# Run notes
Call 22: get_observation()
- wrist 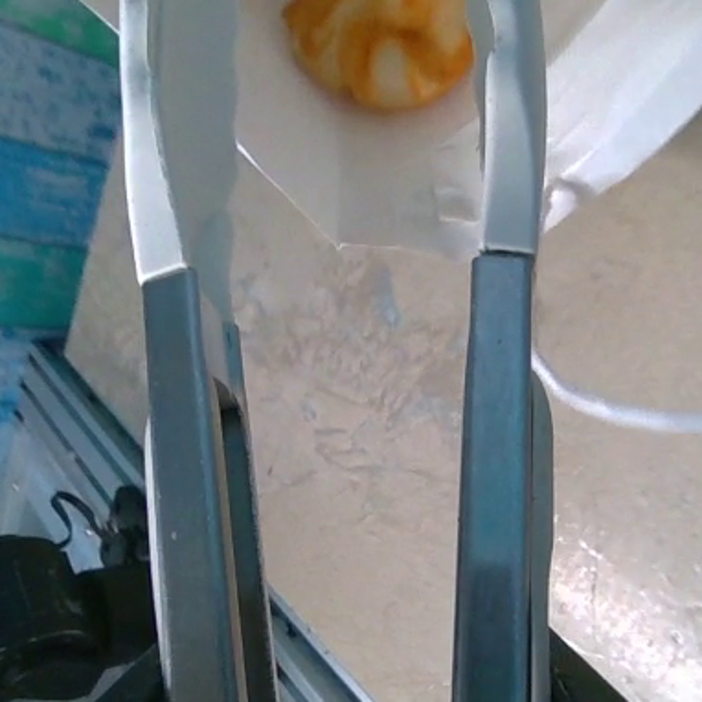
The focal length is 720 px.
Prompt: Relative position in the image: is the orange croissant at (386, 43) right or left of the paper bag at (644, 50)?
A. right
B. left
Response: B.

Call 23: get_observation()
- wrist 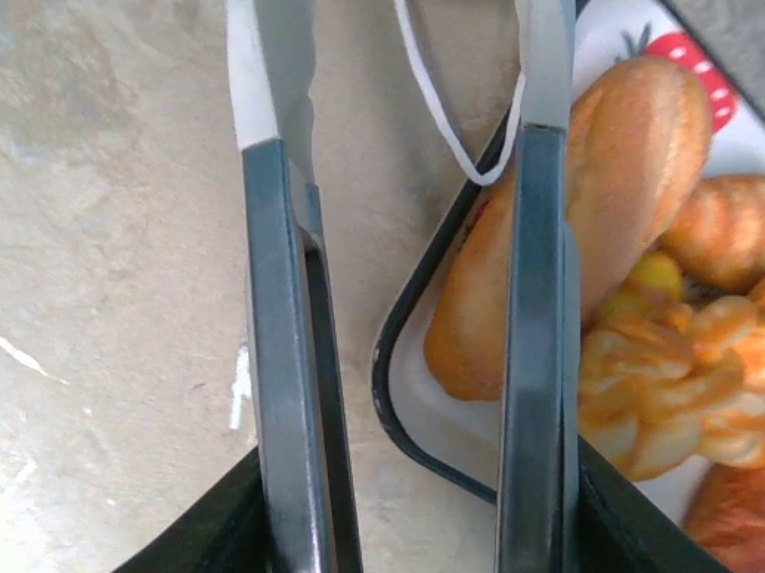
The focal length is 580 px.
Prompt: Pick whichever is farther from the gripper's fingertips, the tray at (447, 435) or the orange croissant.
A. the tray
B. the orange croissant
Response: B.

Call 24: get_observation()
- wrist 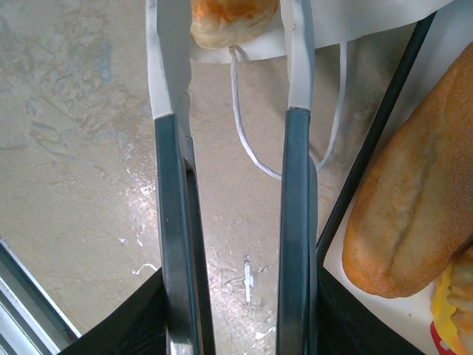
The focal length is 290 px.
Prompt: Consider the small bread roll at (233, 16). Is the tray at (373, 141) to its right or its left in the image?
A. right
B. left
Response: A.

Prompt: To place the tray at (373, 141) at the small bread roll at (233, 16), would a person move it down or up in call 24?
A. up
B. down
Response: A.

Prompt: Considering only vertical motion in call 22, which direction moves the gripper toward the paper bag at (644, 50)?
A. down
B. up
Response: B.

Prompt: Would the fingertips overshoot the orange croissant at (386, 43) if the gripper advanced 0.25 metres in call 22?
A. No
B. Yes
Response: B.

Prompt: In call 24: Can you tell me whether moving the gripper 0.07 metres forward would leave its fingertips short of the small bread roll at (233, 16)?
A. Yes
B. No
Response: A.

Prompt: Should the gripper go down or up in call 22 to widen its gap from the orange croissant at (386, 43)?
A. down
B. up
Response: A.

